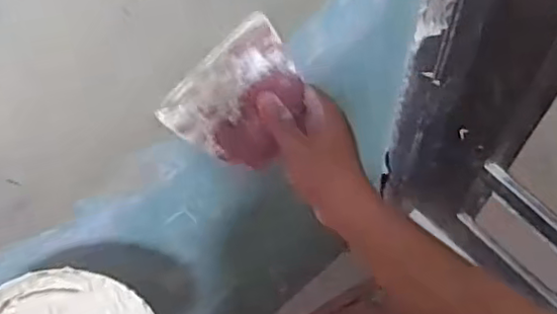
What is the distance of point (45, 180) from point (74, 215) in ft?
0.247

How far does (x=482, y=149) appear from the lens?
3.643 ft

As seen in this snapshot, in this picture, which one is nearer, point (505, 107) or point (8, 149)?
point (8, 149)

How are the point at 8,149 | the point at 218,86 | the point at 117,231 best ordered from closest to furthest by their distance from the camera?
the point at 8,149 → the point at 218,86 → the point at 117,231

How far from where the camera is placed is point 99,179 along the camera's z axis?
23.65 inches

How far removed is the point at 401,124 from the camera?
3.429ft

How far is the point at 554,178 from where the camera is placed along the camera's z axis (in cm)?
100.4

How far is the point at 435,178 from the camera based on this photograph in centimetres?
132.3

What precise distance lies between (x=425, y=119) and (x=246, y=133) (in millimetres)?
504

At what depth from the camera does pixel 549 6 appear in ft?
2.457

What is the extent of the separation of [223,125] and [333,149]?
10.0cm

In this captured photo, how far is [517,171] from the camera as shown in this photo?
1067 millimetres

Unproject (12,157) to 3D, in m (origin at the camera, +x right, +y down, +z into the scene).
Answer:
(-0.193, 0.000, 0.485)

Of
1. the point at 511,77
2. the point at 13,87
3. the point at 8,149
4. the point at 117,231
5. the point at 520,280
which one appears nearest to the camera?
the point at 13,87

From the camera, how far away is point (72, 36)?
439 millimetres

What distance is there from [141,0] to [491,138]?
75.5 cm

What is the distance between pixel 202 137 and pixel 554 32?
18.20 inches

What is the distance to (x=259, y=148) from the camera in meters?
0.585

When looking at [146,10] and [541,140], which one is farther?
[541,140]

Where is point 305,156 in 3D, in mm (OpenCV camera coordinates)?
(23, 0, 547)

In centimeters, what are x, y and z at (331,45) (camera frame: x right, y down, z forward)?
(5.7, -12.0, 70.8)

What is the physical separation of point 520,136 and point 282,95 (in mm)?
560

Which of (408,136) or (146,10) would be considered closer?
(146,10)
